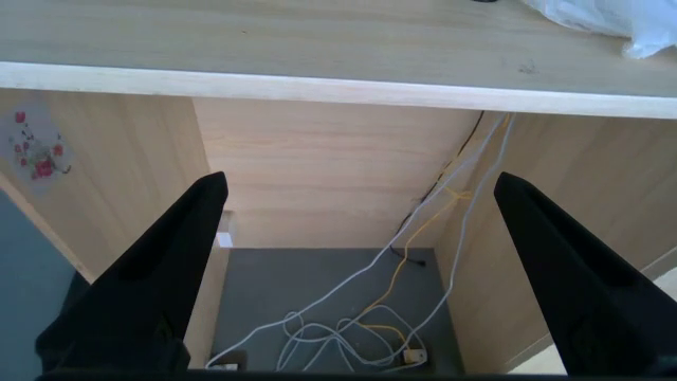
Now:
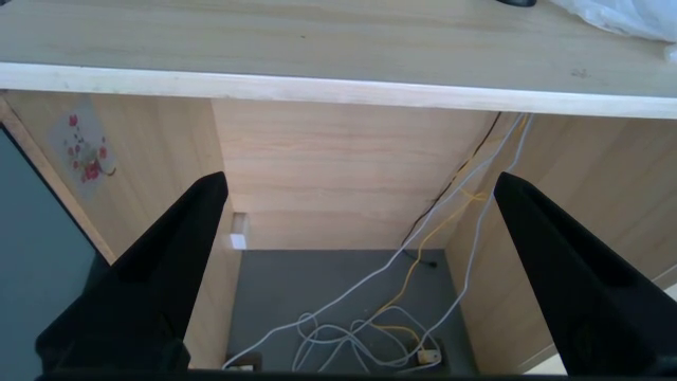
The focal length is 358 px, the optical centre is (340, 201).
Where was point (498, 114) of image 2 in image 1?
[482, 113]
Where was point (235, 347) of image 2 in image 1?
[219, 345]
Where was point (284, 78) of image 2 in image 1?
[214, 74]
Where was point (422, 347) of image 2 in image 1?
[408, 346]
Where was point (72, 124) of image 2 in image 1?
[19, 120]
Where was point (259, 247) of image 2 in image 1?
[246, 245]
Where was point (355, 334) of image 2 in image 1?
[341, 333]
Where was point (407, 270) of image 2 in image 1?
[395, 269]
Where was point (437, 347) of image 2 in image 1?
[423, 346]
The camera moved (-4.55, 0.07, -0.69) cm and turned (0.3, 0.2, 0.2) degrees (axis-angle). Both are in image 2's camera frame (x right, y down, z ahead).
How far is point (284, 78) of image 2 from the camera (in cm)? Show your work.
Same point in image 1: (214, 74)
Lens distortion: small
With the camera's turn undone = (214, 74) rotated by (-0.3, -0.2, -0.2) degrees = (212, 76)
Shift in x = 212 - 284 = -72 px
Pixels from centre = 212 - 340 = -128 px
Depth = (focal length * move right - pixels from centre * move ahead) / shift = (358 * (-4.55) - (-128) * (-0.69)) / (-72) = (-1628.9 - 88.32) / (-72) = -1717.22 / (-72) = 23.9 cm
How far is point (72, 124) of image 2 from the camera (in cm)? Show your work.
Same point in image 1: (19, 120)
Lens distortion: small
With the camera's turn undone = (19, 120) rotated by (-0.3, -0.2, -0.2) degrees = (17, 123)
Shift in x = 17 - 72 = -55 px
Pixels from centre = 17 - 340 = -323 px
Depth = (focal length * move right - pixels from centre * move ahead) / shift = (358 * (-4.55) - (-323) * (-0.69)) / (-55) = (-1628.9 - 222.87) / (-55) = -1851.77 / (-55) = 33.7 cm
